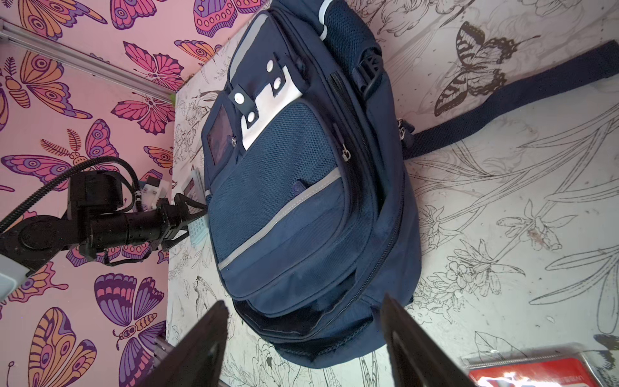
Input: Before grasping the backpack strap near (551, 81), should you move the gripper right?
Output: Yes
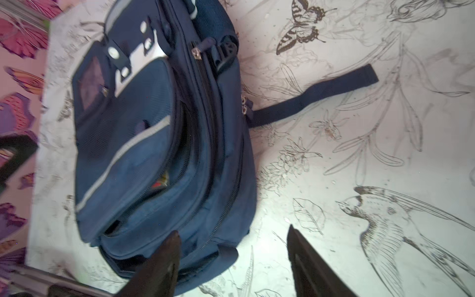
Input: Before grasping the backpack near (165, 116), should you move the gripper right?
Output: No
